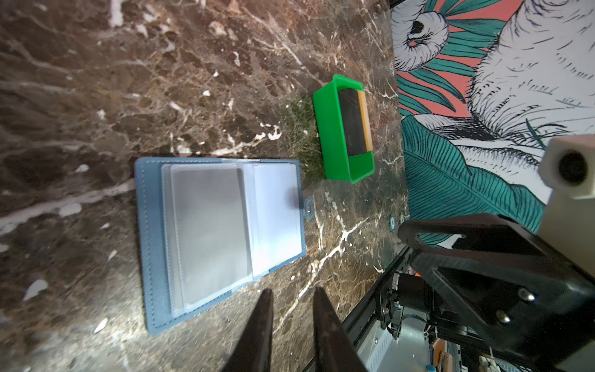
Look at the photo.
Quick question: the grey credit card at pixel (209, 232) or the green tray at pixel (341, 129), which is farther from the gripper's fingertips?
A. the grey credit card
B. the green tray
B.
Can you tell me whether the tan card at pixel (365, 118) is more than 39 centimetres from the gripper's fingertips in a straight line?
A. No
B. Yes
A.
